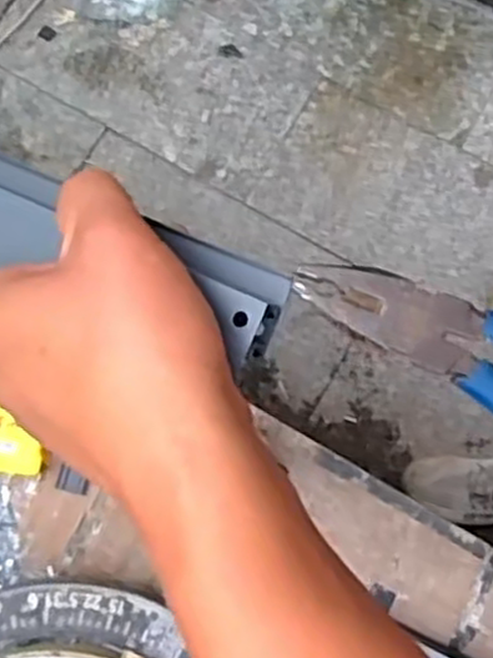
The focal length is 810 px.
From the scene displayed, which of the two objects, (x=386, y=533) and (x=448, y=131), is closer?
(x=386, y=533)

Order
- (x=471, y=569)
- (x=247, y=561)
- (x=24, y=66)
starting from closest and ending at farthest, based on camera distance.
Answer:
(x=247, y=561)
(x=471, y=569)
(x=24, y=66)

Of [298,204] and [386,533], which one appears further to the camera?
[298,204]

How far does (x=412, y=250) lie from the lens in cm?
142.8

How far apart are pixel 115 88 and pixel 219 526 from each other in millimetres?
1420

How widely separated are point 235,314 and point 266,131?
1.242 metres

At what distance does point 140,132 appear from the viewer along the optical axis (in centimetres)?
153.3

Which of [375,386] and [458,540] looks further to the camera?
[375,386]

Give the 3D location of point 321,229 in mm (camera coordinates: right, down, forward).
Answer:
(137, -182, 1458)

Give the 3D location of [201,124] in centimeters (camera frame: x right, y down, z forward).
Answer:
(-8.2, -38.6, 151.9)

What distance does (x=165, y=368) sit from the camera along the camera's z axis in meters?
0.270

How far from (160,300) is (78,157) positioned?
4.334 feet

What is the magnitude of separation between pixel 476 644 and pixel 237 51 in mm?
1182

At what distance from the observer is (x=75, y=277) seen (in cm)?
28.8

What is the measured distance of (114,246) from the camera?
0.941ft

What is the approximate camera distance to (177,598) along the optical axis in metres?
0.260

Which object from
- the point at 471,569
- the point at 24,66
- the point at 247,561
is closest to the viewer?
the point at 247,561

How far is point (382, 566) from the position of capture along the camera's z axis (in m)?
0.693

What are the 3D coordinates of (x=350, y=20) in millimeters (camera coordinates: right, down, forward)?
(200, -600, 1518)

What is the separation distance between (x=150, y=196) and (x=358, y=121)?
1.342 ft

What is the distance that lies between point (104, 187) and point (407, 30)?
135.1cm

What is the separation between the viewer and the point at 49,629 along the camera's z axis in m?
0.667

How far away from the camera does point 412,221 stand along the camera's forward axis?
1.437m
